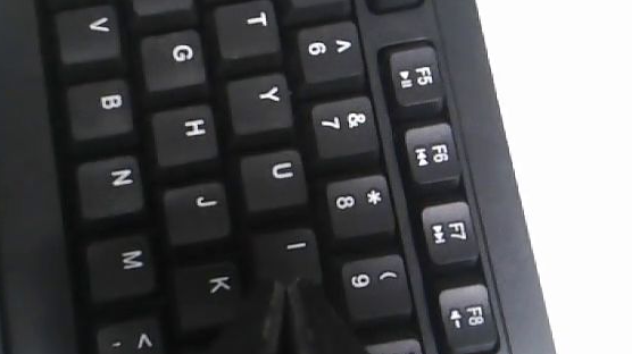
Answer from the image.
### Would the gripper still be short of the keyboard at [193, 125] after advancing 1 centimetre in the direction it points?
Yes.

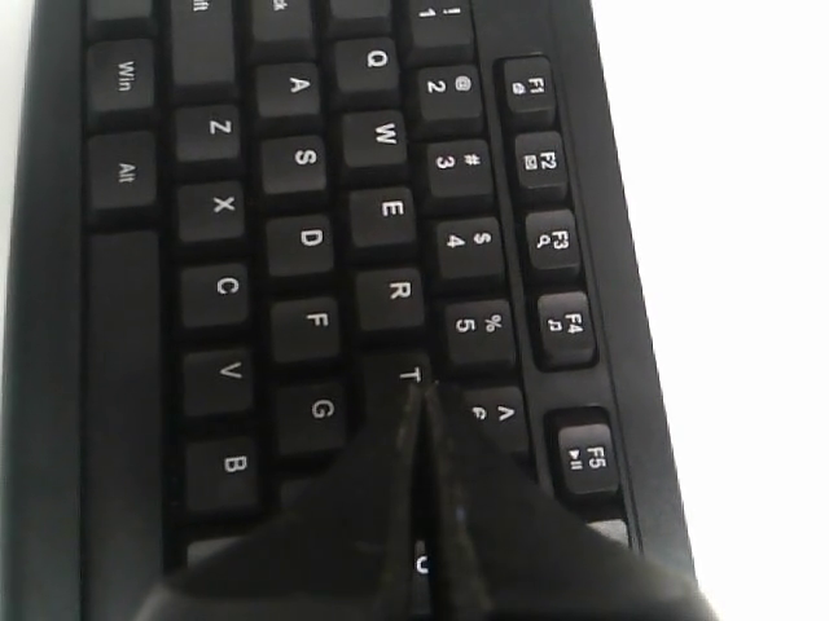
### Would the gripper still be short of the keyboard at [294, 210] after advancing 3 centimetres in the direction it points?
Yes.

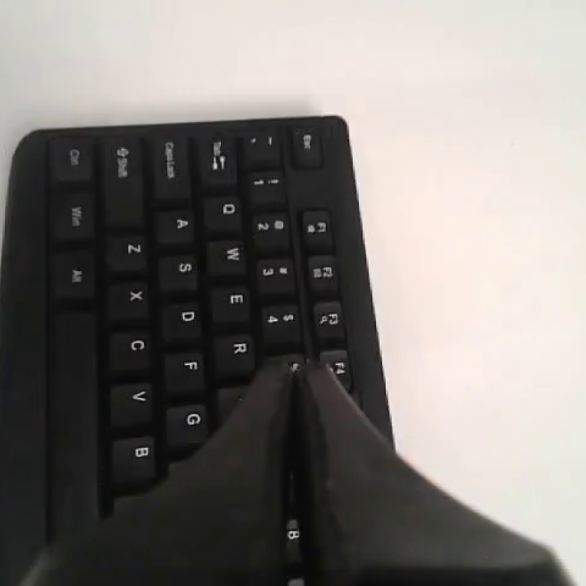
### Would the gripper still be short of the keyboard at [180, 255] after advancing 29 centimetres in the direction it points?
No.

